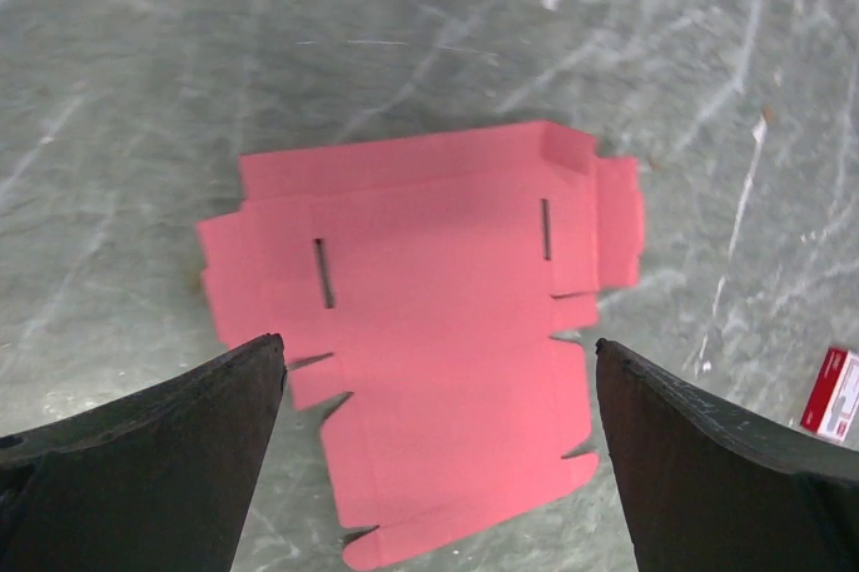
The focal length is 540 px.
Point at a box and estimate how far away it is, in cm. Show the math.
Location: (845, 369)
Endpoints: (814, 385), (858, 402)
Size in the image = sqrt((858 - 814)^2 + (402 - 385)^2) = 47 px
Real size: about 3.9 cm
Depth = focal length * real size / size in the image = 540 * 3.9 / 47 = 44.8 cm
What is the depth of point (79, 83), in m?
0.213
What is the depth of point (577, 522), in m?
0.351
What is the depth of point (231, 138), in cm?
23.8
